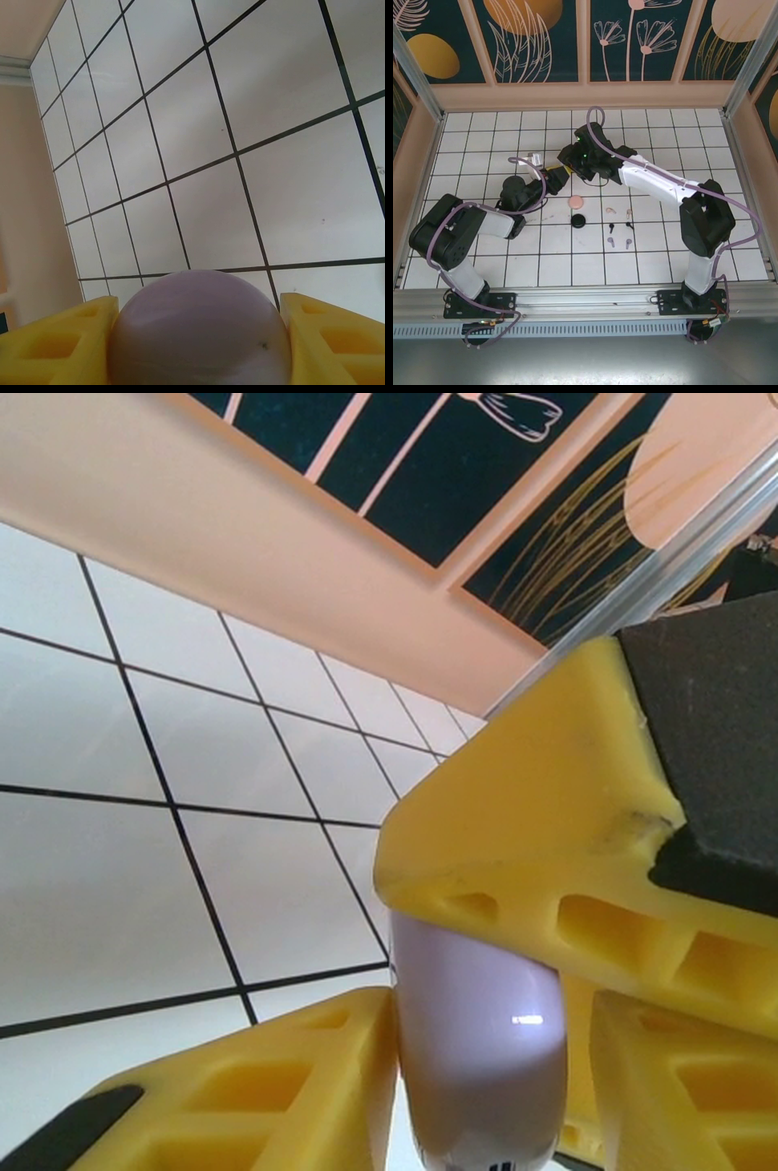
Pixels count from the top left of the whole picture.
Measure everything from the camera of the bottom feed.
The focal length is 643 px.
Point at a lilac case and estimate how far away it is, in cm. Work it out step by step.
Position in the image: (475, 1035)
Endpoints: (400, 1046), (566, 1032)
Size in pixels = √((566 - 400)² + (1046 - 1032)²) = 167 px
Actual size ≈ 2.0 cm
Distance from the camera = focal length · actual size / size in pixels = 643 · 2.0 / 167 = 7.7 cm
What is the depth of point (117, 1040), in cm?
21.9
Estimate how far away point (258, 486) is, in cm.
45.4
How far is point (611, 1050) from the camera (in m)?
0.076
